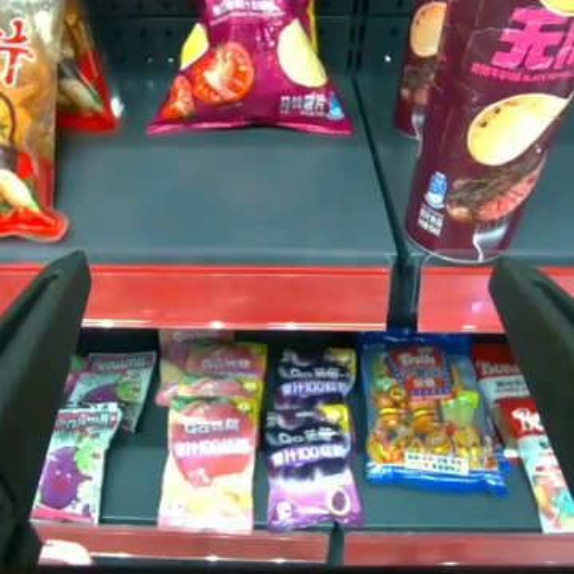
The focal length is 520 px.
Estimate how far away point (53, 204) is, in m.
0.357
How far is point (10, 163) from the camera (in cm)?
32.0
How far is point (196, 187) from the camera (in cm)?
37.1
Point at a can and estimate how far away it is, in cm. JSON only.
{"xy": [518, 42], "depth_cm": 22.4}
